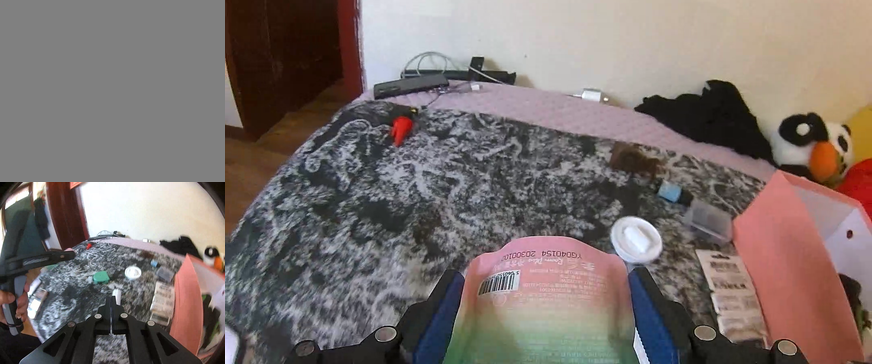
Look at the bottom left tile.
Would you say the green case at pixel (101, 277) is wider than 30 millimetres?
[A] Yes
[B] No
A
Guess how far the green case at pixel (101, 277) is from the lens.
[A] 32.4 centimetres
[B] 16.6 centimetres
A
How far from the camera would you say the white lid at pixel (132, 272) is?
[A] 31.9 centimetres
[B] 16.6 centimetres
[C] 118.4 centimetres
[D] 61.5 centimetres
A
